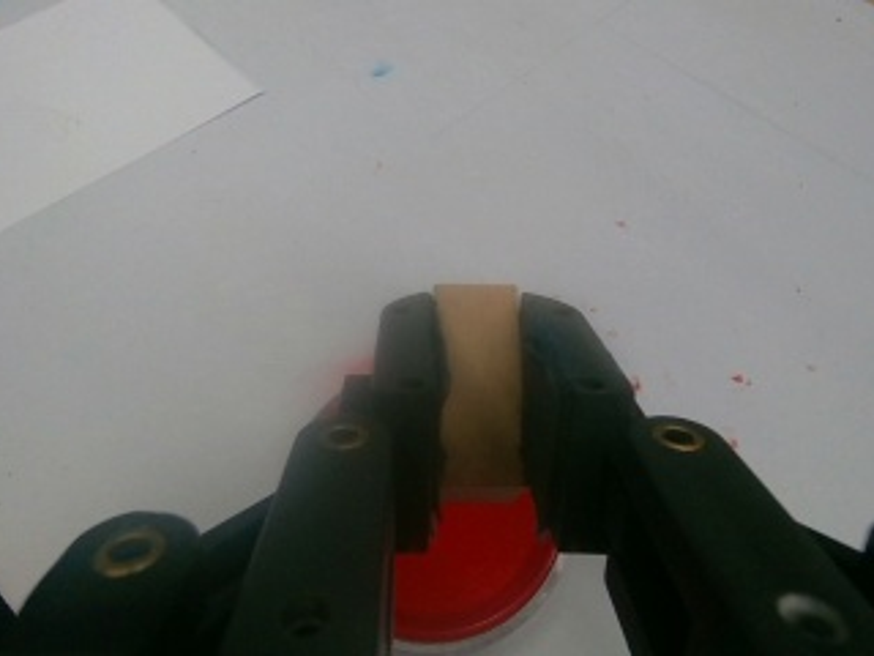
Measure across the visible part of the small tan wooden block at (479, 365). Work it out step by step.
Real span ≈ 3.6 cm
Edges: (476, 286), (485, 499)
Span in the image = √((485 - 476)² + (499 - 286)²) = 213 px
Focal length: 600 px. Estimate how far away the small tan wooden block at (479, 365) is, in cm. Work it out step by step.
Distance from the camera = focal length · real span / span in the image = 600 · 3.6 / 213 = 10.1 cm
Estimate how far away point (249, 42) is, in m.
0.273
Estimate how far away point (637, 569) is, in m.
0.069
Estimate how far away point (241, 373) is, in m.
0.192
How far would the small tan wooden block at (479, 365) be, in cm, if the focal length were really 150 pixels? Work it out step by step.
Distance from the camera = focal length · real span / span in the image = 150 · 3.6 / 213 = 2.5 cm
